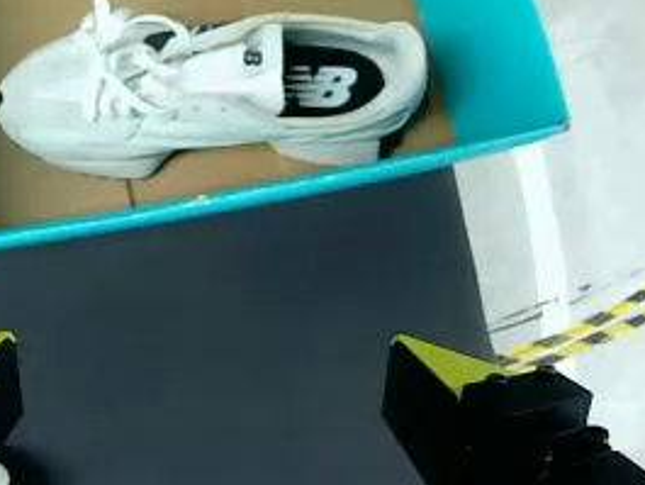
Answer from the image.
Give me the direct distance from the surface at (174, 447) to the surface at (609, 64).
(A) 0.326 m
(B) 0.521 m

B

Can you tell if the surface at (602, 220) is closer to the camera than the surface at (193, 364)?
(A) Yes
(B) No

B

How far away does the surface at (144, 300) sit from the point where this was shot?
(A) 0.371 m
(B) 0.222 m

A

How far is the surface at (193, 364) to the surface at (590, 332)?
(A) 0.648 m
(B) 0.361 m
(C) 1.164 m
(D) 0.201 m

B

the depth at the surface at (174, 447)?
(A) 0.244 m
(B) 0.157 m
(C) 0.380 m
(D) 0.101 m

C

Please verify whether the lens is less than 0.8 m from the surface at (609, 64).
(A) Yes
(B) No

A

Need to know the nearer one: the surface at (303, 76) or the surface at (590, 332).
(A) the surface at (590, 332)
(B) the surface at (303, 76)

B

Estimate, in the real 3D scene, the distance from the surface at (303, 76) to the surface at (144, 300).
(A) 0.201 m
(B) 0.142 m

A

